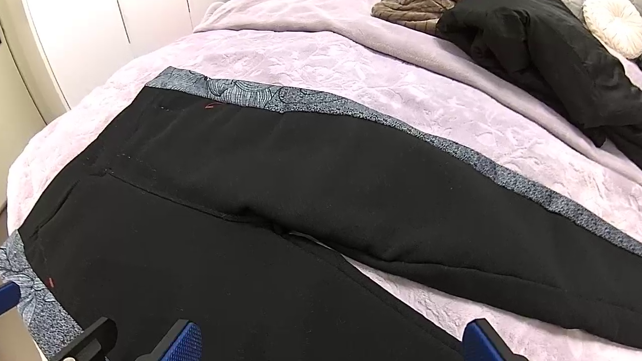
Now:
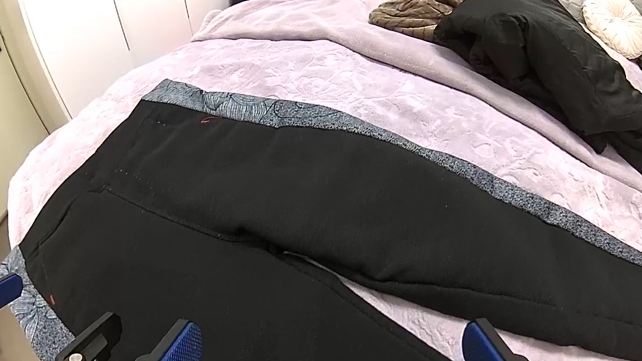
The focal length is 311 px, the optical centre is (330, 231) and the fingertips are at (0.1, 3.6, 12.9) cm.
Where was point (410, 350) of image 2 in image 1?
[417, 330]
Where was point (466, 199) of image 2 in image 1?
[469, 185]
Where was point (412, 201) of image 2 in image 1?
[417, 184]
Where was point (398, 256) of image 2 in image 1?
[404, 238]
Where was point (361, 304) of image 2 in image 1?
[369, 284]
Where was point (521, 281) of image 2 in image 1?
[526, 263]
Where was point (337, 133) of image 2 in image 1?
[342, 118]
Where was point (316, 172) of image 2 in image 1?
[321, 155]
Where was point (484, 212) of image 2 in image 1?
[487, 198]
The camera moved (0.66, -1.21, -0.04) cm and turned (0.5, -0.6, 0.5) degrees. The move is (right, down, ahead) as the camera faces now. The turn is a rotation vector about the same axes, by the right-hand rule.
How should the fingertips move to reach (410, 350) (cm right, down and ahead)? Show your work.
In image 1: (417, 330)
Lens distortion: too large to triangulate
Depth by eye ≈ 18.5 cm
Right of the camera ≈ 5.2 cm
Down from the camera ≈ 7.7 cm
From the fingertips = (right, down, depth) - fingertips = (5.2, 7.7, 18.5) - (0.1, 3.6, 12.9) = (5.1, 4.1, 5.6) cm
Is that point where the fingertips would close? no
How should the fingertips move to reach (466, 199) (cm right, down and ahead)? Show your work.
In image 1: (469, 185)
Lens distortion: too large to triangulate
Depth by eye ≈ 23.6 cm
Right of the camera ≈ 11.1 cm
Down from the camera ≈ -2.5 cm
From the fingertips = (right, down, depth) - fingertips = (11.1, -2.5, 23.6) - (0.1, 3.6, 12.9) = (11.0, -6.1, 10.7) cm
Is that point where the fingertips would close? no
